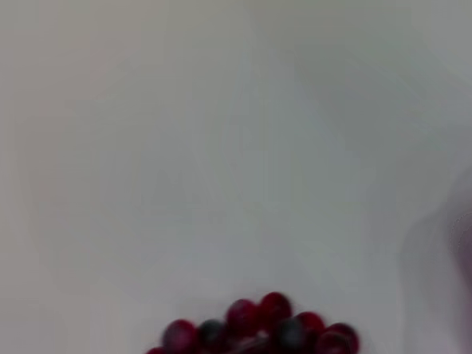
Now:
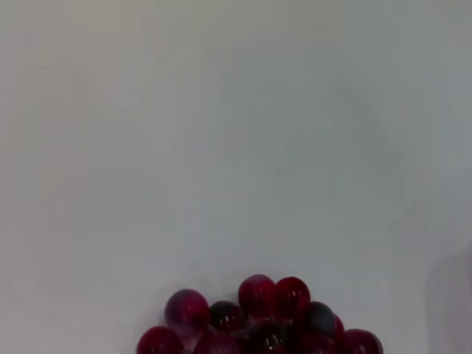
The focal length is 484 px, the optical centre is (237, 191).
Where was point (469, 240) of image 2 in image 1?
[441, 204]
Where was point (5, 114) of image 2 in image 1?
[14, 174]
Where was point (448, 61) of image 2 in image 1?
[415, 25]
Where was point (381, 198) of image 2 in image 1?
[353, 181]
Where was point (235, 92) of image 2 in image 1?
[209, 108]
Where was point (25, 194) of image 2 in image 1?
[41, 241]
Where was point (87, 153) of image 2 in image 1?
[86, 194]
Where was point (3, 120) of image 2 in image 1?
[14, 180]
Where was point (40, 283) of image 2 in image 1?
[64, 314]
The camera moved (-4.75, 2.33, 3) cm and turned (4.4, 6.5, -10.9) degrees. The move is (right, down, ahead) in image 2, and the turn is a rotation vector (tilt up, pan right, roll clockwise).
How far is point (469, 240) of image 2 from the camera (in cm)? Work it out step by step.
Same point in image 1: (441, 204)
Lens distortion: small
With the camera's turn undone = (441, 204) rotated by (-4.4, -6.5, 10.9) degrees = (371, 272)
Parallax in x = 371 - 469 = -98 px
Pixels from centre = 371 - 237 = 134 px
Depth = (focal length * move right - pixels from centre * move ahead) / parallax = (484 * (-4.75) - 134 * 3) / (-98) = (-2299 - 402) / (-98) = -2701 / (-98) = 27.6 cm
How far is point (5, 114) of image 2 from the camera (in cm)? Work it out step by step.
Same point in image 1: (14, 174)
Lens distortion: small
With the camera's turn undone = (14, 174) rotated by (-4.4, -6.5, 10.9) degrees = (-51, 161)
Parallax in x = -51 - 5 = -56 px
Pixels from centre = -51 - 237 = -288 px
Depth = (focal length * move right - pixels from centre * move ahead) / parallax = (484 * (-4.75) - (-288) * 3) / (-56) = (-2299 - (-864)) / (-56) = -1435 / (-56) = 25.6 cm
